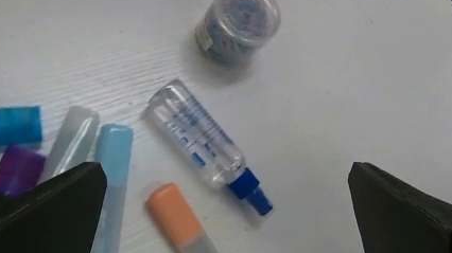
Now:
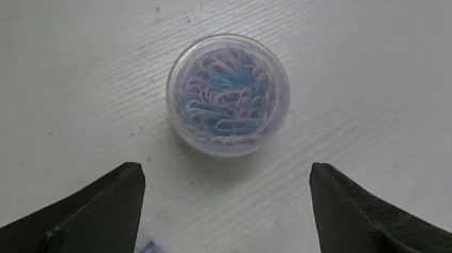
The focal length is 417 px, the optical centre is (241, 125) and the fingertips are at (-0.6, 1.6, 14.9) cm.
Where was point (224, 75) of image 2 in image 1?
[244, 4]
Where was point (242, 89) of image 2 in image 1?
[253, 12]
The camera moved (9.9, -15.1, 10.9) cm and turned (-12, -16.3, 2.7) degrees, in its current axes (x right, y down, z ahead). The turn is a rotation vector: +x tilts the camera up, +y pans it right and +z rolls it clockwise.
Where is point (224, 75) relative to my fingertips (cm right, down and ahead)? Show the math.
In image 1: (244, 4)
Lens distortion: small
With the camera's turn undone = (244, 4) rotated by (12, 16.3, -2.7) degrees = (364, -110)
Parallax in y = -110 − 75 = -185 px
Pixels from centre = -110 − 125 = -235 px
Depth = (focal length × move down − pixels from centre × move ahead) / parallax = (417 × (-15.1) − (-235) × 10.9) / (-185) = (-6296.7 − (-2561.5)) / (-185) = -3735.2 / (-185) = 20.2 cm
Right of the camera = (x − centre x) × depth / focal length = (224 − 241) × 20.2 / 417 = -0.8 cm
Down from the camera = (y − centre y) × depth / focal length = (75 − 125) × 20.2 / 417 = -2.4 cm
Offset = (right, down, depth) − fingertips = (-0.8, -2.4, 20.2) − (-0.6, 1.6, 14.9) = (-0.2, -4.0, 5.3) cm
Would the fingertips close on that exact spot? no
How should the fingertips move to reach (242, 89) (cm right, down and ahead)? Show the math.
In image 1: (253, 12)
Lens distortion: small
With the camera's turn undone = (253, 12) rotated by (12, 16.3, -2.7) degrees = (375, -102)
Parallax in y = -102 − 89 = -191 px
Pixels from centre = -102 − 125 = -227 px
Depth = (focal length × move down − pixels from centre × move ahead) / parallax = (417 × (-15.1) − (-227) × 10.9) / (-191) = (-6296.7 − (-2474.3)) / (-191) = -3822.4 / (-191) = 20.0 cm
Right of the camera = (x − centre x) × depth / focal length = (242 − 241) × 20.0 / 417 = 0.0 cm
Down from the camera = (y − centre y) × depth / focal length = (89 − 125) × 20.0 / 417 = -1.7 cm
Offset = (right, down, depth) − fingertips = (0.0, -1.7, 20.0) − (-0.6, 1.6, 14.9) = (0.6, -3.3, 5.1) cm
Would the fingertips close on that exact spot? no
